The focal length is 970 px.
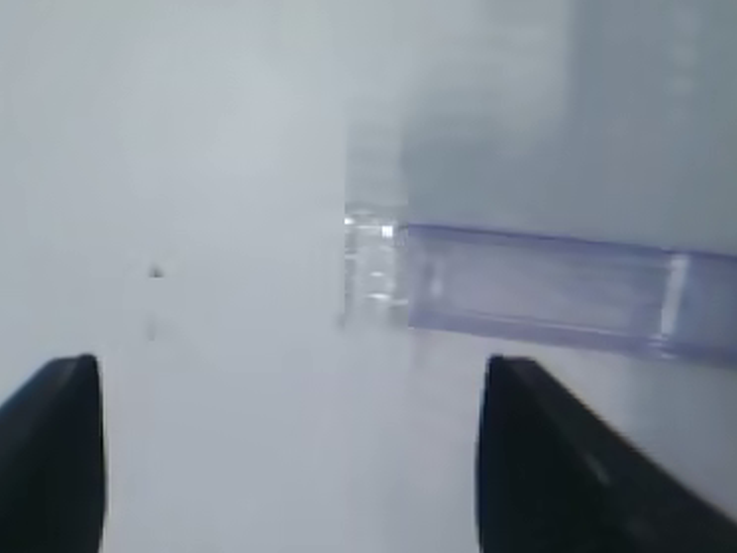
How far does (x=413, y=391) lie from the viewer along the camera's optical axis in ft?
1.067

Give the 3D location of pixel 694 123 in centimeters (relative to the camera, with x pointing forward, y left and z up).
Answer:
(29.9, -9.7, 4.6)

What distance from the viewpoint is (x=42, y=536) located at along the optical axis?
0.314 ft

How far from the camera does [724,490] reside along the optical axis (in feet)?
1.076

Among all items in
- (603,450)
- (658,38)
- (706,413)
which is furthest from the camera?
(706,413)

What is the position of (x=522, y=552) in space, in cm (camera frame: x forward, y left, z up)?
(10.6, -1.6, -2.8)

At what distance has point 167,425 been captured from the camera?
1.092 ft

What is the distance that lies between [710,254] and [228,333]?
15.3 centimetres

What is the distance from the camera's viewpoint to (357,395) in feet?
1.072

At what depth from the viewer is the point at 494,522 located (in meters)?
0.116

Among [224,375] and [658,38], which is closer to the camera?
[658,38]

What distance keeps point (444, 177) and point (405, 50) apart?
0.042m

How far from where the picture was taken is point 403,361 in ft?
1.059

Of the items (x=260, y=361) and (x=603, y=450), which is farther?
(x=260, y=361)

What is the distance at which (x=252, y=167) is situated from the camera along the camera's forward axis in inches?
12.16

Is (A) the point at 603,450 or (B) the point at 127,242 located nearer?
(A) the point at 603,450

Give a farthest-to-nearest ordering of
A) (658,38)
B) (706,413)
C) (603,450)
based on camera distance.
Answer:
(706,413) → (658,38) → (603,450)

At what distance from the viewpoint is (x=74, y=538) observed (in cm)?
10.8

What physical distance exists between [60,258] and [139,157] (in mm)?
45

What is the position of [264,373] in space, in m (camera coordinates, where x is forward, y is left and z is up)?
(0.326, 0.035, -0.032)

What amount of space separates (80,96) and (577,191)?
16.1 centimetres

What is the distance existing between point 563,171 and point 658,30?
0.163 feet

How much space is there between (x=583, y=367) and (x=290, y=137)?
0.118 metres
